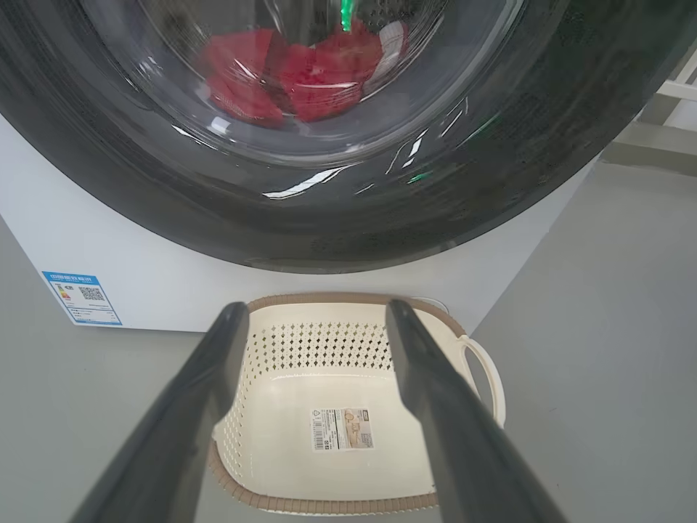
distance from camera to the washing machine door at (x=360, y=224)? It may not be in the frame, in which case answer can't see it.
30.6 cm

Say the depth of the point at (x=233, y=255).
33.0 cm

